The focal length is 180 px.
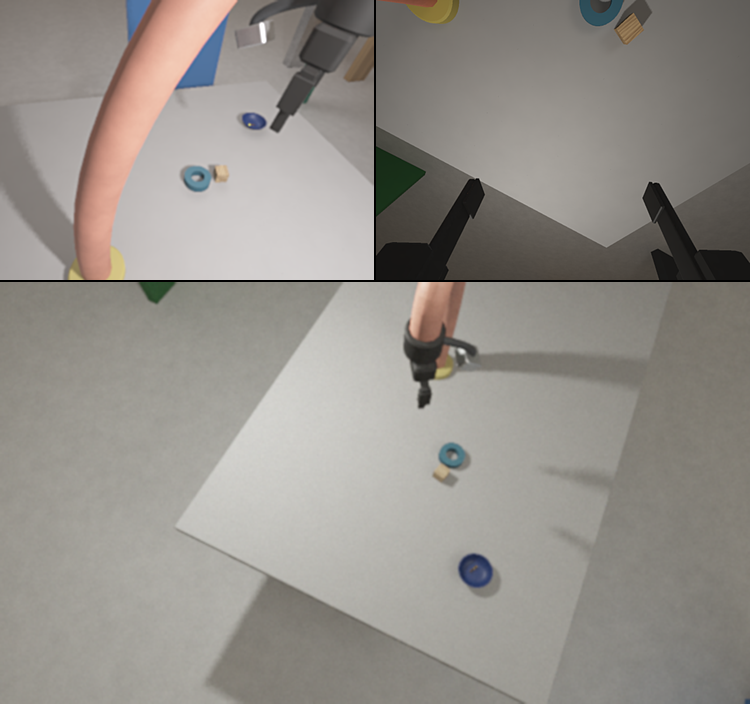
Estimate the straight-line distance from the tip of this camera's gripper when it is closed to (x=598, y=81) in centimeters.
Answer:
28.3

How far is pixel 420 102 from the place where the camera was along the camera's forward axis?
0.398m

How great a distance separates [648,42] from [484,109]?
341 millimetres

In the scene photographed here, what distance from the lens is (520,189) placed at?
50.4 cm

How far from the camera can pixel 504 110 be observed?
15.20 inches

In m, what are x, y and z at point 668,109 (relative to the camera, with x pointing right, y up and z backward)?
(0.205, 0.060, -0.347)

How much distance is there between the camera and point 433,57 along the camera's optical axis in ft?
1.136

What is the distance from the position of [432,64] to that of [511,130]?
0.198 m

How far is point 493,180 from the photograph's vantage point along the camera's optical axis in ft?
1.633

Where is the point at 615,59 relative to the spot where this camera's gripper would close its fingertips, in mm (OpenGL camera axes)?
(92, 168, -217)

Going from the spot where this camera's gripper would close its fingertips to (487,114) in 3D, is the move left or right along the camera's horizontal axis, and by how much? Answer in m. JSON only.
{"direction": "left", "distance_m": 0.169}

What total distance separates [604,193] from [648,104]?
25.6 cm

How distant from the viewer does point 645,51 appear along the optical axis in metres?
0.302

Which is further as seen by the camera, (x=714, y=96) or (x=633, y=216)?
(x=633, y=216)

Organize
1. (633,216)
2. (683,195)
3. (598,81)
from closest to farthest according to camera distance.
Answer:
(598,81) < (683,195) < (633,216)

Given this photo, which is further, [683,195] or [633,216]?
[633,216]

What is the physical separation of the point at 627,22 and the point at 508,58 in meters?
0.209

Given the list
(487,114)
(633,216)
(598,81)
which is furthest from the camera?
(633,216)

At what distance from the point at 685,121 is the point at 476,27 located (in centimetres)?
43.0

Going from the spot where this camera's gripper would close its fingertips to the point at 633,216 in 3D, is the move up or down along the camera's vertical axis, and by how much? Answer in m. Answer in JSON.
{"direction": "down", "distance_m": 0.194}

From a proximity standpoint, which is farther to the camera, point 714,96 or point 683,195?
point 683,195

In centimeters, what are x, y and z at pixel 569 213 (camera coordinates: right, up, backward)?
(1.8, -22.2, -53.4)

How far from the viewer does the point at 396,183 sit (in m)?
1.247

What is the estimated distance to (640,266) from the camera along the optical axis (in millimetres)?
1777

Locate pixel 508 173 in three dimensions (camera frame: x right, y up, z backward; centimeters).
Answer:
(-14.5, -8.9, -47.7)

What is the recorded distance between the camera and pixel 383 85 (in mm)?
387

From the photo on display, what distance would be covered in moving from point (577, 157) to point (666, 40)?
28.1 centimetres
